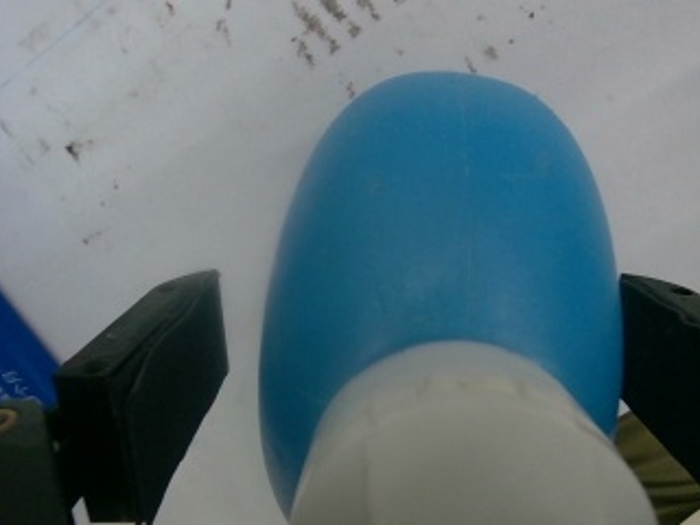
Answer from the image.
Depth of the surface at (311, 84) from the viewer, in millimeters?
213
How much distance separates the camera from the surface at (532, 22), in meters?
0.202
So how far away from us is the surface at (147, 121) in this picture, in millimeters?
220
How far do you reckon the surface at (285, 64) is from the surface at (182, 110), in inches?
2.0
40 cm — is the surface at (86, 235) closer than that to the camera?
yep
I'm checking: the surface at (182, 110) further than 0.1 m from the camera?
yep
